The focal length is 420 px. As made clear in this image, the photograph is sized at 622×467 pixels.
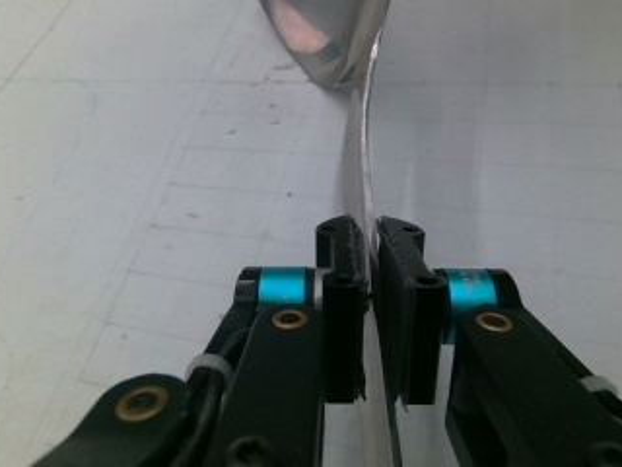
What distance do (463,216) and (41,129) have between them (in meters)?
0.20

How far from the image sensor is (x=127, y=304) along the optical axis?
151 mm

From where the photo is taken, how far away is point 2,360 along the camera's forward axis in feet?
0.50

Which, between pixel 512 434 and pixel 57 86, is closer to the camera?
pixel 512 434

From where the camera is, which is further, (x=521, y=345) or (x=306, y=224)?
(x=306, y=224)

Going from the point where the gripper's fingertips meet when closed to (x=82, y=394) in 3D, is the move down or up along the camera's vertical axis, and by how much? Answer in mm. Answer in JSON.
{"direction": "down", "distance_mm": 44}

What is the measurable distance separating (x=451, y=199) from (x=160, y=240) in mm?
108

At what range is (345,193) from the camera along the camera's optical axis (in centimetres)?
15.0

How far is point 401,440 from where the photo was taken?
0.10m

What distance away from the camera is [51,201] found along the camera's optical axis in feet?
0.61

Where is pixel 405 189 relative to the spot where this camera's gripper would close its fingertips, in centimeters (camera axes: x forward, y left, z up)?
(3.7, -2.0, 2.3)

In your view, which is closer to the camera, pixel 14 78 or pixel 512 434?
pixel 512 434

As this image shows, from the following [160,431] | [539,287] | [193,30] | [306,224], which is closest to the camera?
[160,431]

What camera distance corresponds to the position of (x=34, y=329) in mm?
155

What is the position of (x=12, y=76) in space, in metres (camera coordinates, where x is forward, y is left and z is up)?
(0.241, 0.168, 0.088)

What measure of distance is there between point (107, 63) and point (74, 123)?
4.3 cm

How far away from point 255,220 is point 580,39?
0.15m

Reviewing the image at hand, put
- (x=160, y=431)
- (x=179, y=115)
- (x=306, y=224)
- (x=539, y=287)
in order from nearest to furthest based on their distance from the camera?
1. (x=160, y=431)
2. (x=539, y=287)
3. (x=306, y=224)
4. (x=179, y=115)

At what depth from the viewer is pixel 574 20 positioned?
0.569 ft

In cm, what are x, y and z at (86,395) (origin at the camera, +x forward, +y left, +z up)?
(13.8, 7.2, -5.2)

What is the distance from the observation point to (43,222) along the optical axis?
7.08 inches

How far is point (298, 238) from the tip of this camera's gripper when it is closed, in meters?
0.04

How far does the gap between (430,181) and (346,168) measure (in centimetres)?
3.0

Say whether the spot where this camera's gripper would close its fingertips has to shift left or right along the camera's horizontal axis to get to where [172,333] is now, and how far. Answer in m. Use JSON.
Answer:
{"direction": "left", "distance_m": 0.060}

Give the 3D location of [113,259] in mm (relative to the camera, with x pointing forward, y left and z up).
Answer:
(162, 75, -10)

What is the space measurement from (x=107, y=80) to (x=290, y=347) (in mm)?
213

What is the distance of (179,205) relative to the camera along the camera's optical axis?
0.553 ft
